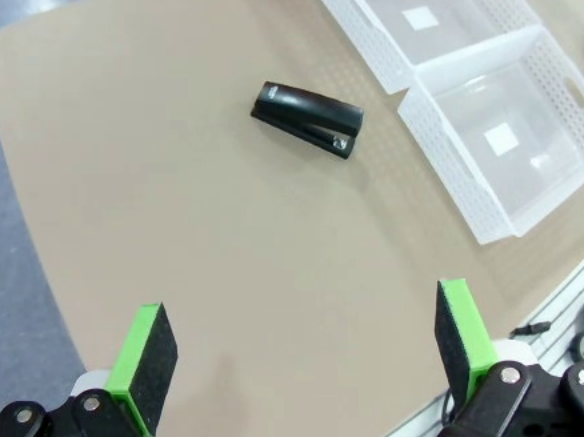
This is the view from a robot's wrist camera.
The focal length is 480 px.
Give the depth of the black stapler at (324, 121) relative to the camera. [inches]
19.5
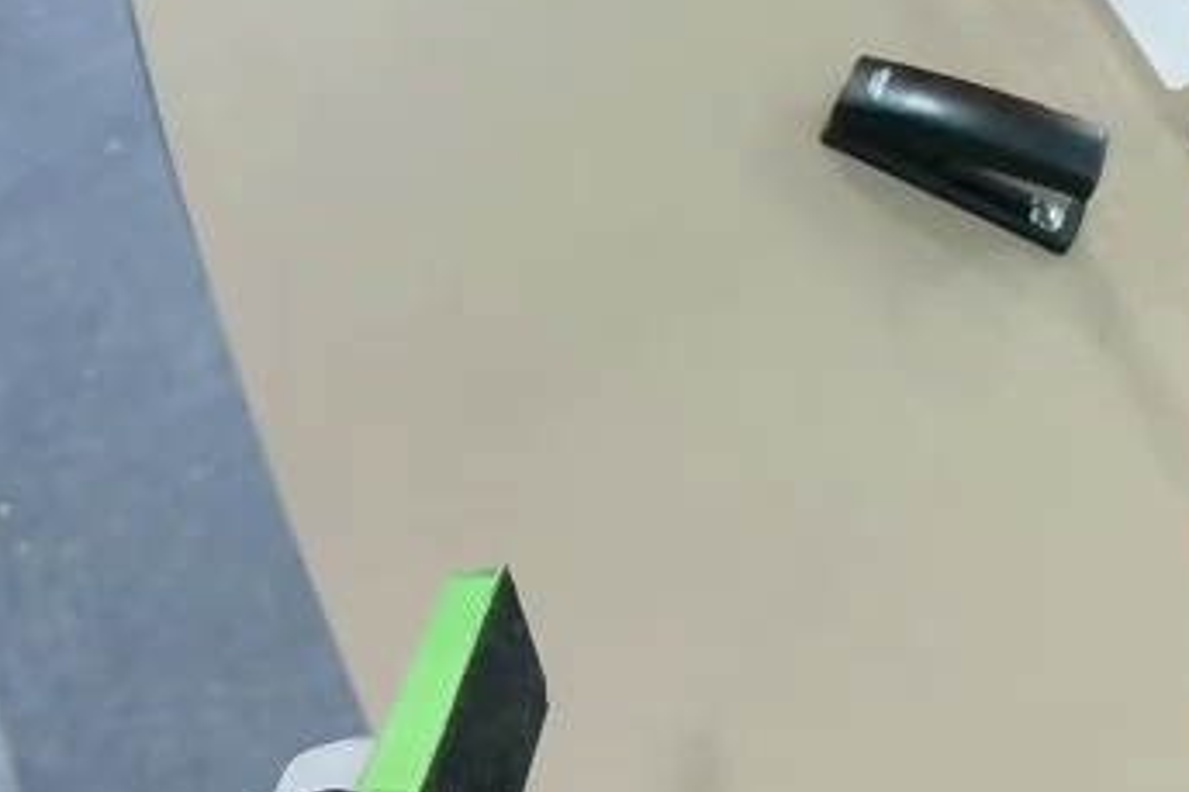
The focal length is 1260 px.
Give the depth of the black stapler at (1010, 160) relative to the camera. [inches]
19.8
